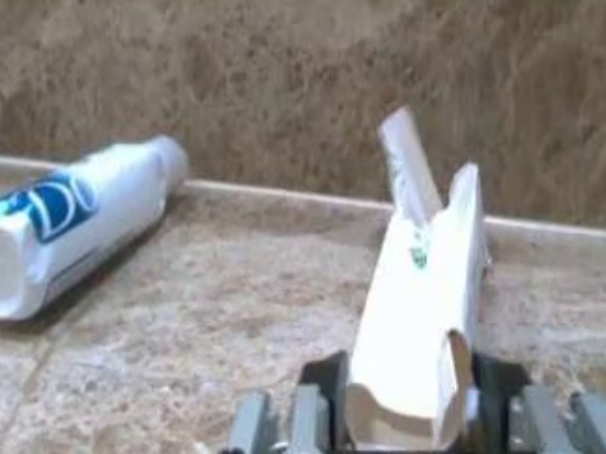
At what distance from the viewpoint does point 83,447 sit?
0.213 m

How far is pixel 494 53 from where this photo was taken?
0.331 metres

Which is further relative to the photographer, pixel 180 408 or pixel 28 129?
pixel 28 129

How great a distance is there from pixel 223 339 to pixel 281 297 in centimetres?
3.5

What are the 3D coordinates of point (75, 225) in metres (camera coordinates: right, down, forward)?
(-0.096, -0.001, 0.274)

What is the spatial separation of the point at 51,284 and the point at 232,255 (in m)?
0.088

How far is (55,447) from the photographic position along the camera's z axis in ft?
0.701

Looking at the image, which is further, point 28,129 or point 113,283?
point 28,129

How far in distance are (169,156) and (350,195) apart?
0.352 ft

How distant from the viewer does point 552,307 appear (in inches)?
10.91

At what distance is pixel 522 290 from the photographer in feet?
0.952

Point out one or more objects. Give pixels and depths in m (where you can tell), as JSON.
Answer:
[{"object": "packet", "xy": [414, 286]}, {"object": "tube", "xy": [64, 223], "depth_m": 0.269}]

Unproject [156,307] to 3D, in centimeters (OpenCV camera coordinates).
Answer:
(-6.4, 2.6, 28.1)

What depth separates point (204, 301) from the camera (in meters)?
0.284

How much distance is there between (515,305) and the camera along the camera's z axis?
28.0 centimetres

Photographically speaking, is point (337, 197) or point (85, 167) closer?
point (85, 167)

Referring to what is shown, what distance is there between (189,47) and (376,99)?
116 millimetres

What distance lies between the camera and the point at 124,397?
0.766 ft
